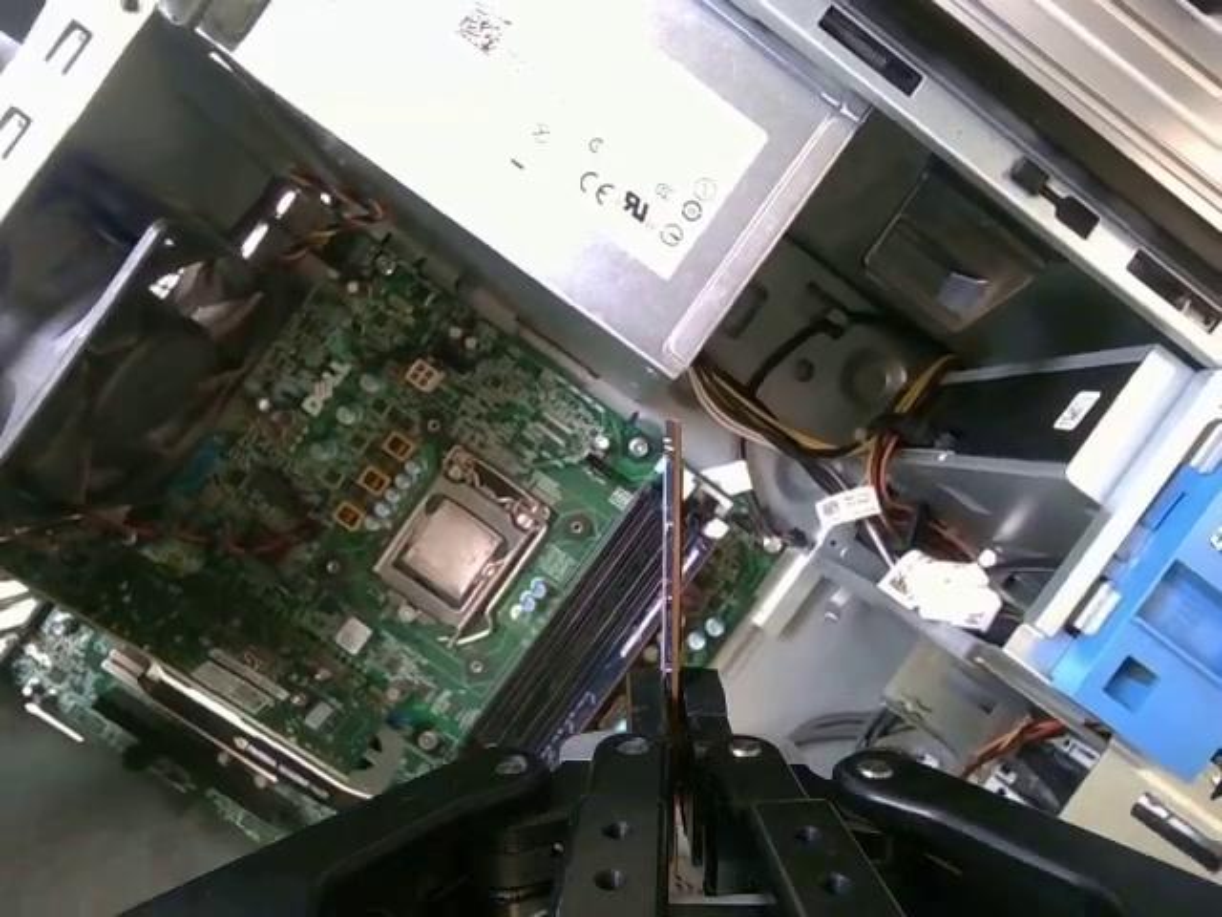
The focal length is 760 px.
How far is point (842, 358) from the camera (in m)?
0.34
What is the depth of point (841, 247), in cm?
30.3
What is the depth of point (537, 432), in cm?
32.5
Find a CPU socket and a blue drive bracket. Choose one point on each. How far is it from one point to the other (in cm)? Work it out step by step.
CPU socket: pixel (468, 535), depth ≈ 32.1 cm
Blue drive bracket: pixel (1142, 673), depth ≈ 18.2 cm
Gap across the image ≈ 19.1 cm
Depth gap = 32.1 - 18.2 = 13.9 cm
Total distance = √(gap across the image² + depth gap²) = √(19.1² + 13.9²) = 23.6 cm
